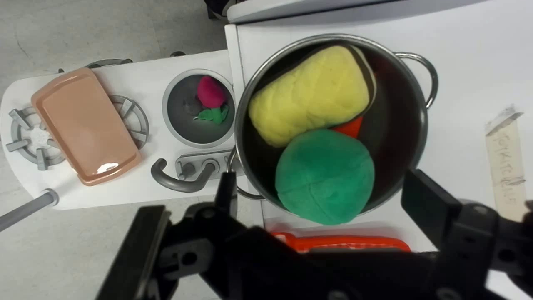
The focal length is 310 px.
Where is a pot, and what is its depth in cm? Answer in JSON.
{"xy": [393, 133], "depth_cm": 22.2}
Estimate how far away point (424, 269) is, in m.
0.088
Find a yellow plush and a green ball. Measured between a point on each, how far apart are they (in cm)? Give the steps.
Yellow plush: pixel (322, 92), depth: about 18.5 cm
Green ball: pixel (325, 171), depth: about 16.8 cm
Gap in the image plane: about 4.7 cm
Depth gap = 18.5 - 16.8 = 1.7 cm
Straight-line distance = sqrt(gap in the image plane^2 + depth gap^2) = sqrt(4.7^2 + 1.7^2) = 5.0 cm
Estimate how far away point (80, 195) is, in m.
0.677
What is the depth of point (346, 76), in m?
0.178
